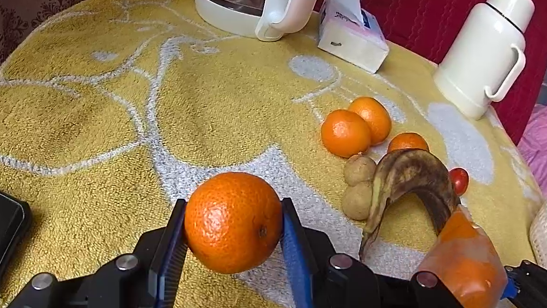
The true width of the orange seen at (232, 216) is 3.6 cm.
